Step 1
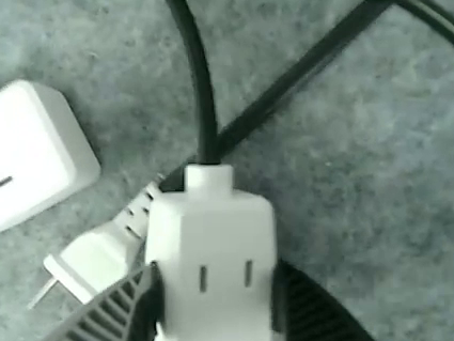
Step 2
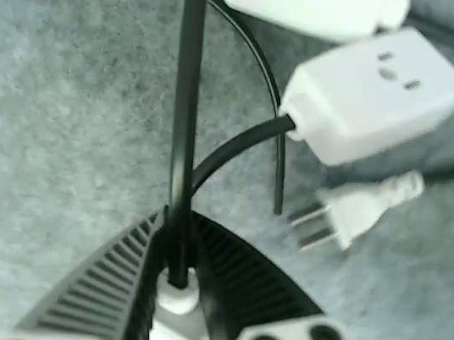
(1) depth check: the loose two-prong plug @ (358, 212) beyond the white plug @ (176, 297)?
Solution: yes
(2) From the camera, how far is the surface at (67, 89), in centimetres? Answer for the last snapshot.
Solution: about 14.5 centimetres
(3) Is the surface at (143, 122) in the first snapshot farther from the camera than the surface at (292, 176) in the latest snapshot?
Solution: no
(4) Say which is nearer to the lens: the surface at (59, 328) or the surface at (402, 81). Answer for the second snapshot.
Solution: the surface at (59, 328)
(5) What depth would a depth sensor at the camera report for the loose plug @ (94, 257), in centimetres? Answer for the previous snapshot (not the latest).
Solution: about 12.4 centimetres
